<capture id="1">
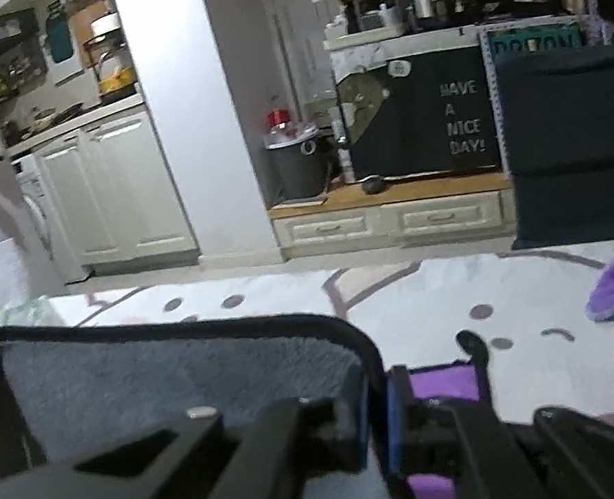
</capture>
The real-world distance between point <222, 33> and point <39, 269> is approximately one hundred twenty-eight centimetres.
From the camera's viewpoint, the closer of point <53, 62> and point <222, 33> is point <222, 33>.
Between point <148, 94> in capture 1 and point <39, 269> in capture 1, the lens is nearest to point <39, 269> in capture 1.
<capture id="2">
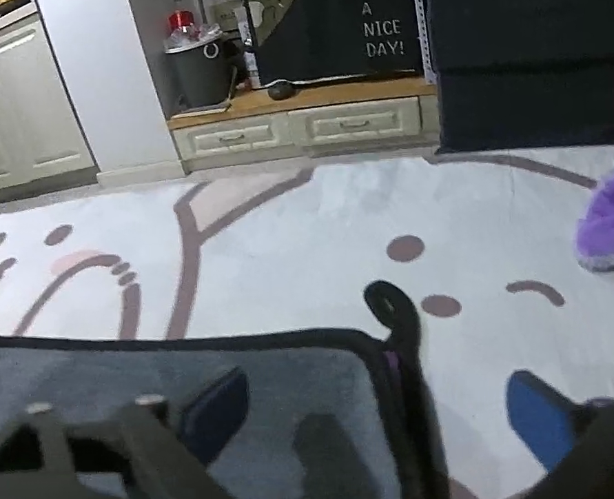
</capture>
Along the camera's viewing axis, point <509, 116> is eighty-nine centimetres out.
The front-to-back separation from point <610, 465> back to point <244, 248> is twenty-three centimetres.
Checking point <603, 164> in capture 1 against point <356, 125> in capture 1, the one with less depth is point <603, 164> in capture 1.
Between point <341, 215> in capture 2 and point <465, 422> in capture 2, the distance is fifteen centimetres.
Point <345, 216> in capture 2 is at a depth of twenty-nine centimetres.
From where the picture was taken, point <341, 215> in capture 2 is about thirty centimetres away.
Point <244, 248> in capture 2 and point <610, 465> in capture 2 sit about twenty-five centimetres from each other.
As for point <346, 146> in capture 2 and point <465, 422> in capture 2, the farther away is point <346, 146> in capture 2.
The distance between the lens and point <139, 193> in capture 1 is two hundred fifty centimetres.
